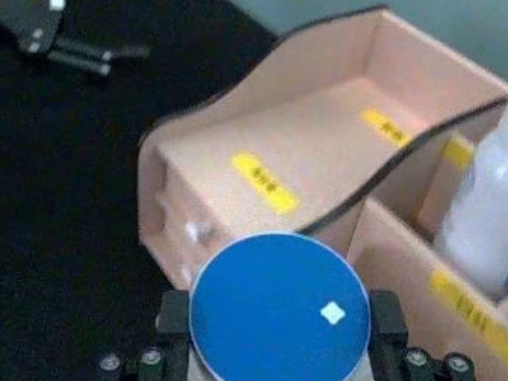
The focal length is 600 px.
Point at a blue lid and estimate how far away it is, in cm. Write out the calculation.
Pixel: (280, 307)
Edges: (189, 317), (368, 317)
Size in the image = 368 - 189 = 179 px
Actual size ≈ 4.6 cm
Depth = focal length × actual size / size in the image = 600 × 4.6 / 179 = 15.4 cm
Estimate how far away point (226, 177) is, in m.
0.335
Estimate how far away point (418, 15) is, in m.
0.499
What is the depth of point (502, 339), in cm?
25.2
